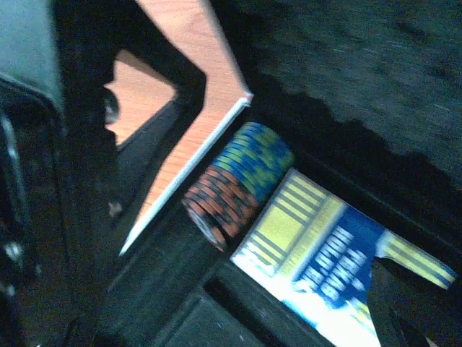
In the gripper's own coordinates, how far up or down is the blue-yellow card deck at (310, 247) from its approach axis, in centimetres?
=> 3.0 down
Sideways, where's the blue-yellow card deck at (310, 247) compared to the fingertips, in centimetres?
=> 4.1 right
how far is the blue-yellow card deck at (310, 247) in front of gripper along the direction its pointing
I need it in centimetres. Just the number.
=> 4.9
